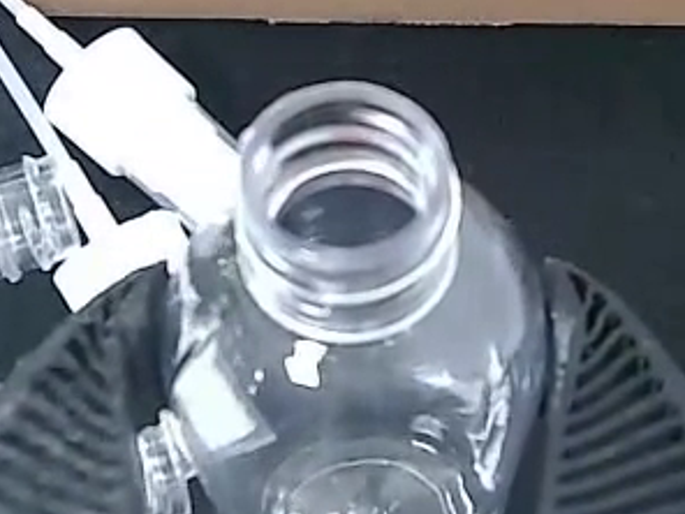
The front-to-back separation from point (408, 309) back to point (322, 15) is 9.8 cm.
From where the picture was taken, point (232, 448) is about 11.8 cm away.
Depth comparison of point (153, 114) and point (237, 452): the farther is point (153, 114).
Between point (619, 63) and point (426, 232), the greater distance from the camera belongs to point (619, 63).
